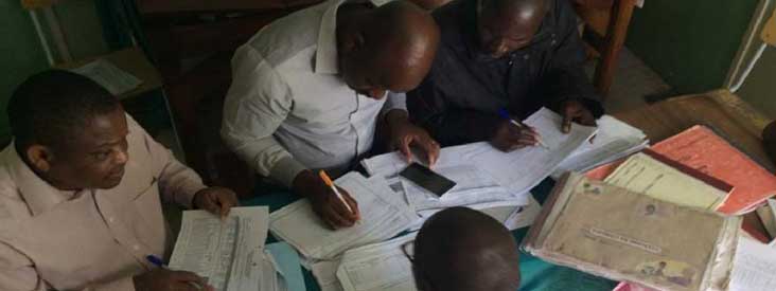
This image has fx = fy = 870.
Question: Is the black mobile phone out past 90 centimeters from the camera? True or false?
Answer: True

Question: I want to know how far pixel [481, 93] is from the camera. (Unit: centimetres) Digits only.
Answer: 208

Question: Work out how far the paper form at [346, 238] is from the camera's viewpoint. (Unit: centimetres) Digits only.
Answer: 162

Question: Which one is less deep in the scene, pixel [456, 120] or pixel [519, 211]?
Answer: pixel [519, 211]

Question: Estimate the camera's range to pixel [324, 225]. (Unit: centimetres) Digits only.
Answer: 164

